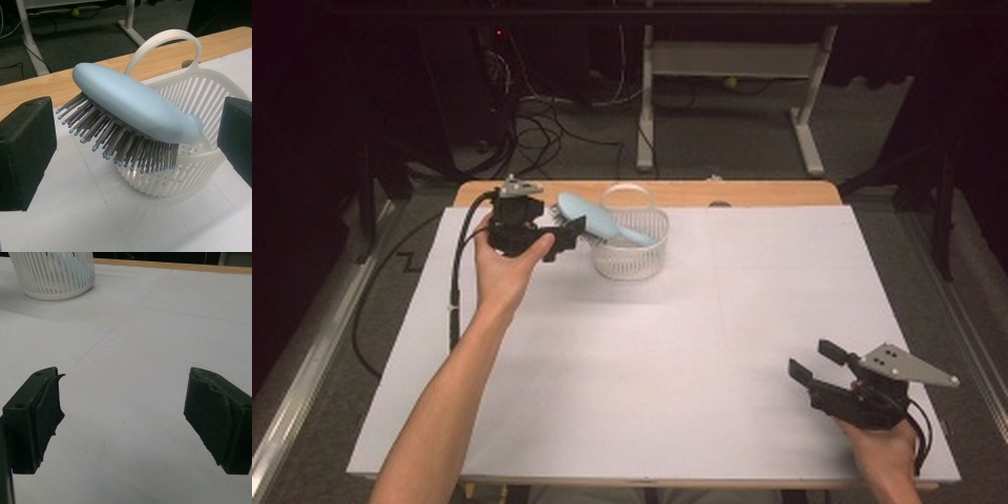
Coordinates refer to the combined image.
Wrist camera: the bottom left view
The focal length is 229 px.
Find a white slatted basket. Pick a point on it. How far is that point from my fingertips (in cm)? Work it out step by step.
Where the fingertips would meet: pixel (122, 391), depth ~ 11.2 cm
White slatted basket: pixel (52, 273), depth ~ 31.1 cm
Ahead = object depth - fingertip depth = 31.1 - 11.2 = 19.9 cm
Right of the fingertips ~ -8.0 cm
Down from the fingertips ~ -14.9 cm
Straight-line distance = sqrt(ahead**2 + right**2 + down**2) = sqrt(19.9**2 + (-8.0)**2 + (-14.9)**2) = 26.1 cm
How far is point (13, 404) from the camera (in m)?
0.07
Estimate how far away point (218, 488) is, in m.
0.13
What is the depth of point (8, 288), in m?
0.41
